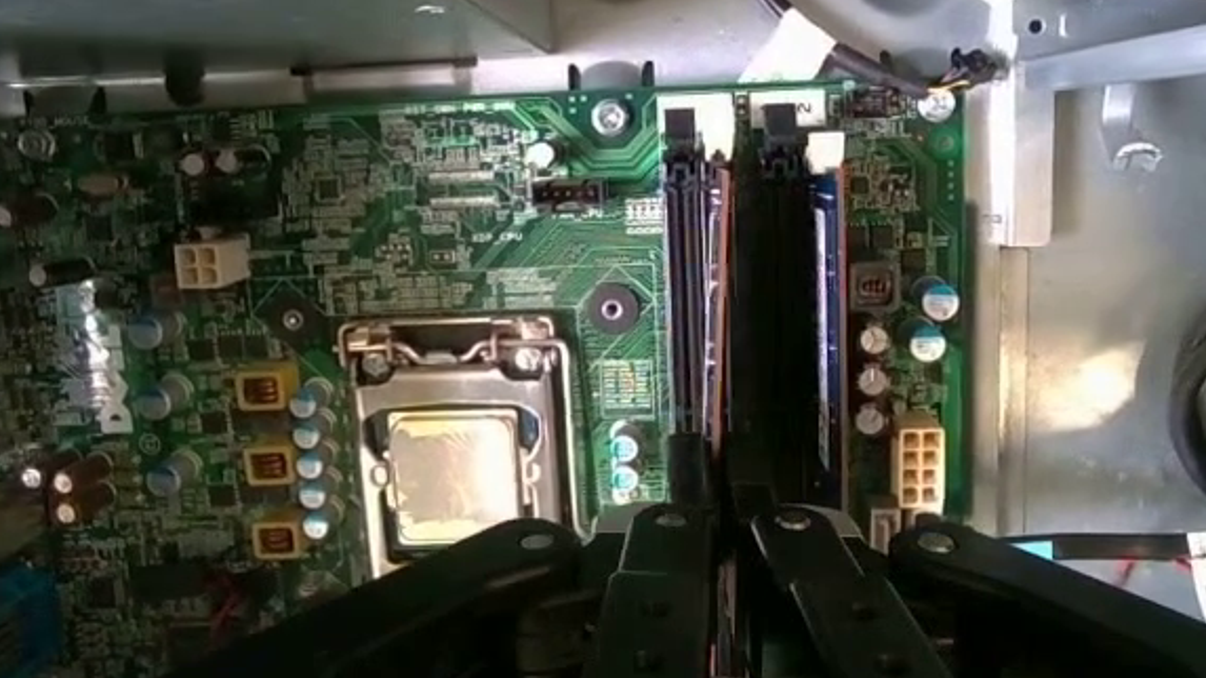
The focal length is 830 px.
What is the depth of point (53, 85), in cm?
19.2
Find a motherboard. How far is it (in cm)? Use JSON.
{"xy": [297, 346], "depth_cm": 19.3}
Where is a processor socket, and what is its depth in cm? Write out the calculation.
Location: (461, 396)
Edges: (361, 450), (569, 419)
Size in pixels = √((569 − 361)² + (450 − 419)²) = 210 px
True size ≈ 4.9 cm
Distance from the camera = focal length × true size ÷ size in pixels = 830 × 4.9 ÷ 210 = 19.4 cm
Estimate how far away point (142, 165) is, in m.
0.19
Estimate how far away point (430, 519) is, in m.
0.20
